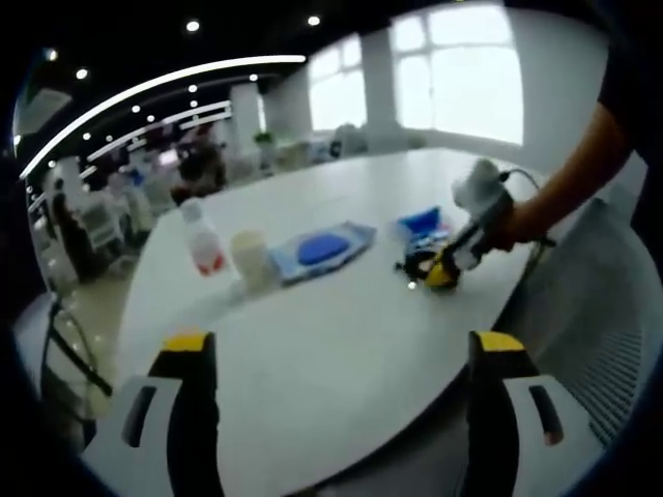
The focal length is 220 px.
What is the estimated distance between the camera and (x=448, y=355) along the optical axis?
0.221 meters

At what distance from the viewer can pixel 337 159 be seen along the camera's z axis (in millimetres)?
2701

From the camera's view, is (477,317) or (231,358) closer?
(231,358)

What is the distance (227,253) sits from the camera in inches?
18.83

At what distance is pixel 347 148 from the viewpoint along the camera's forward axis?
7.886 ft

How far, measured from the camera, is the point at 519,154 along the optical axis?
5.112 feet

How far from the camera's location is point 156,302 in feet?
1.072

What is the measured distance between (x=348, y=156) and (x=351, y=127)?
675mm

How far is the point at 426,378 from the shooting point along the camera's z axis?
201 mm

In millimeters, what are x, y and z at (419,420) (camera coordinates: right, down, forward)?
(84, 188, 164)

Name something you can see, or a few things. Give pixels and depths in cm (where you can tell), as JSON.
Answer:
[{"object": "worktop", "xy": [332, 341], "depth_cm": 26.5}, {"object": "pouch", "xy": [322, 250], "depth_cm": 43.1}, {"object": "bottle", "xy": [203, 240], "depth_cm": 28.3}, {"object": "tissue pack", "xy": [420, 224], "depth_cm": 46.2}, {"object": "cable", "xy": [416, 265]}]

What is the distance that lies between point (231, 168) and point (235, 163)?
7.5 centimetres

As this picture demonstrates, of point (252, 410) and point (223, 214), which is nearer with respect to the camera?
point (252, 410)

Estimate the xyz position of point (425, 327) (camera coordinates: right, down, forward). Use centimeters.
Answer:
(11.6, 11.5, 26.5)

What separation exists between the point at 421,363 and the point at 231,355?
24.3 centimetres

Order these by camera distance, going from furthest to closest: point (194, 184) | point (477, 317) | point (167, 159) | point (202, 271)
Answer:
point (167, 159)
point (194, 184)
point (202, 271)
point (477, 317)

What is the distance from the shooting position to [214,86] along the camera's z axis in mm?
3842

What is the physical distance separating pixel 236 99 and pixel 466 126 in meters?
5.339
